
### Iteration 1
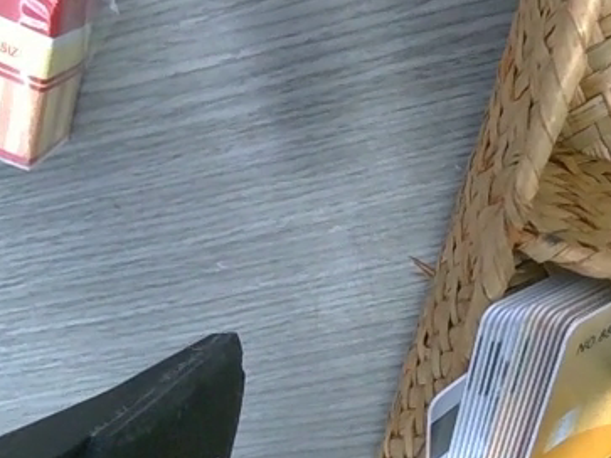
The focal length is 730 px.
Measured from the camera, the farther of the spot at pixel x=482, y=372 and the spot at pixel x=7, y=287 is the spot at pixel x=7, y=287.
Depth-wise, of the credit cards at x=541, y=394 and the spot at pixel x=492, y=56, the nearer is the credit cards at x=541, y=394.
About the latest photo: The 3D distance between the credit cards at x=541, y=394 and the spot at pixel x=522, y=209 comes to 3.4 cm.

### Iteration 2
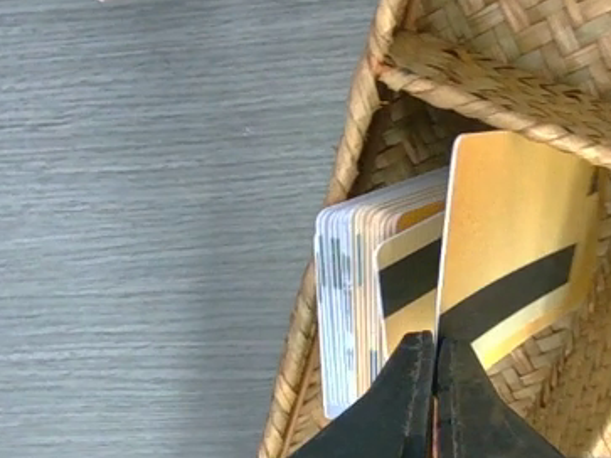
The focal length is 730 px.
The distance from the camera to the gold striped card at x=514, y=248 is 16.3 cm.
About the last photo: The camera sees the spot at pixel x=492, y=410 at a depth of 9.6 cm.
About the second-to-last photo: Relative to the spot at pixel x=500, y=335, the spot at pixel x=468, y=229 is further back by 2.2 cm.

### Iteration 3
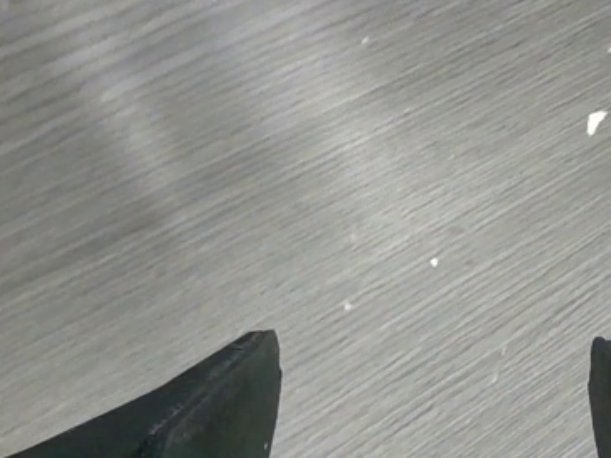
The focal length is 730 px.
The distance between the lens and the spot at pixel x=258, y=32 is 21.9 cm.
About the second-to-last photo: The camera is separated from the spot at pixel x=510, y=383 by 23.7 cm.

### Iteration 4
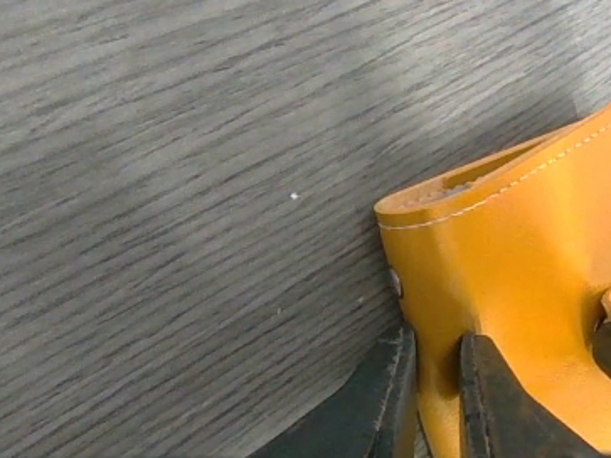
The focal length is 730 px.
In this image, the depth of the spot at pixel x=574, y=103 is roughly 16.8 cm.
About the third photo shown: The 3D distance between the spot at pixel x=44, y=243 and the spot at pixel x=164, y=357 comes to 4.8 cm.
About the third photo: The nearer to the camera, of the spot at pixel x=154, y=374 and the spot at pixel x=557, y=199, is the spot at pixel x=154, y=374.
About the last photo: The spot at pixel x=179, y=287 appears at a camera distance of 12.5 cm.
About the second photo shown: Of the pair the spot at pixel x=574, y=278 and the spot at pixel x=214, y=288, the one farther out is the spot at pixel x=214, y=288.
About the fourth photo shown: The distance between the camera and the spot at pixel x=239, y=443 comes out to 13.5 cm.
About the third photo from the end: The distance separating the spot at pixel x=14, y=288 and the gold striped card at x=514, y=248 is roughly 18.4 cm.
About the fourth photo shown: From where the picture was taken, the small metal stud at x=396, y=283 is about 14.4 cm away.
